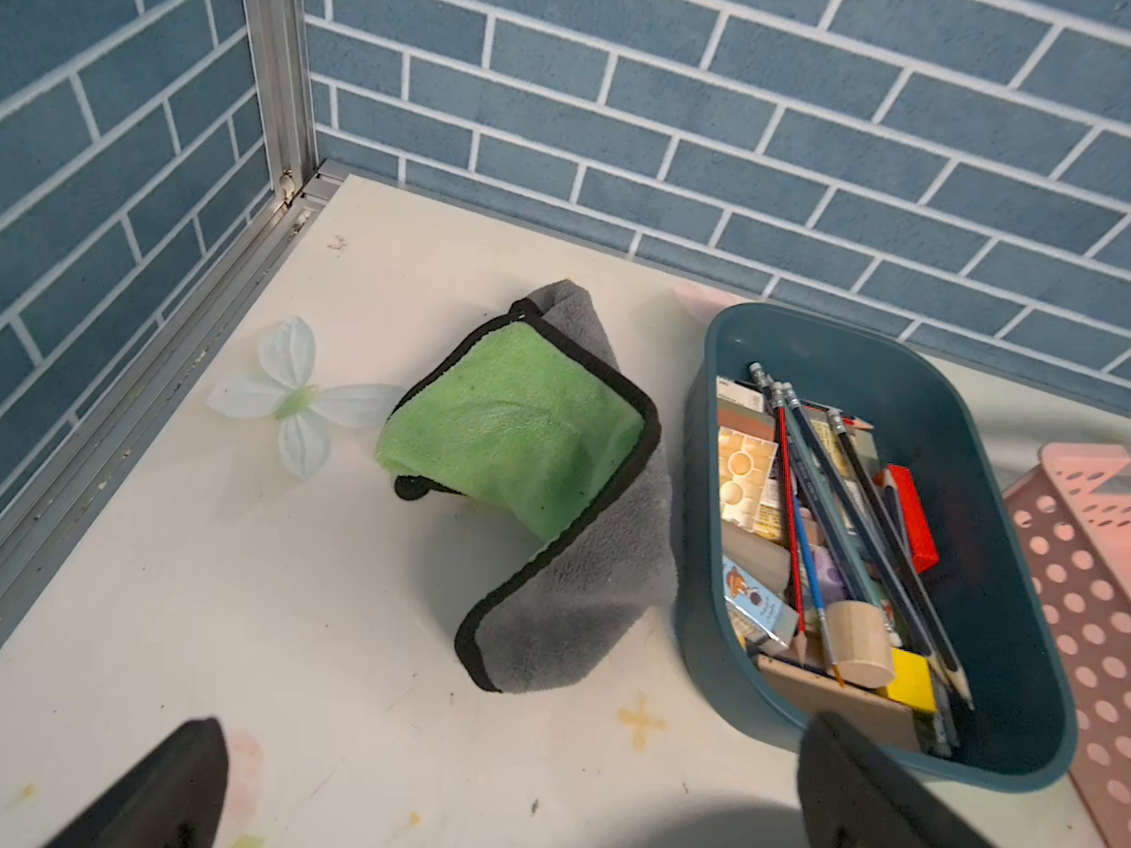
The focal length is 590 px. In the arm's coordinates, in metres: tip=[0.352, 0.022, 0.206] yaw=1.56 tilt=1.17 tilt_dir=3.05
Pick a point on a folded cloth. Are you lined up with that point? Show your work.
Folded cloth: pixel (532, 465)
Where the gripper would land if lowered straight down: (419, 841)
Error right in the image ≈ 0.041 m
Error up in the image ≈ 0.148 m
Image right, in the arm's axes = (cos(yaw), sin(yaw)) = (cos(1.56), sin(1.56)) = (0.011, 1.000)
Image up, in the arm's axes = (-sin(yaw), cos(yaw)) = (-1.000, 0.011)
Move = error right * image right + error up * image up = 0.041 * (0.011, 1.000) + 0.148 * (-1.000, 0.011) = (-0.148, 0.043) m
New position = tip + move = (0.352, 0.022) + (-0.148, 0.043) = (0.204, 0.065) m
Length of the move = sqrt((-0.148)^2 + 0.043^2) = 0.154 m
Lined up (within 0.02 m)? 0.154 >= 0.02, so no
